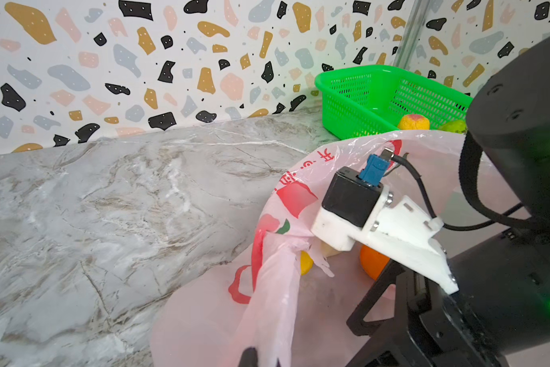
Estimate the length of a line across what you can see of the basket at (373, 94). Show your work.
True size ≈ 28.2 cm
Edge pixels: (322, 106), (456, 91)
Size in the image = √((456 - 322)² + (106 - 91)²) = 135 px
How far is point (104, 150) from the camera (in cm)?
51.7
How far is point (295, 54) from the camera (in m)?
0.641
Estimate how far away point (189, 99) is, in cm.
60.4
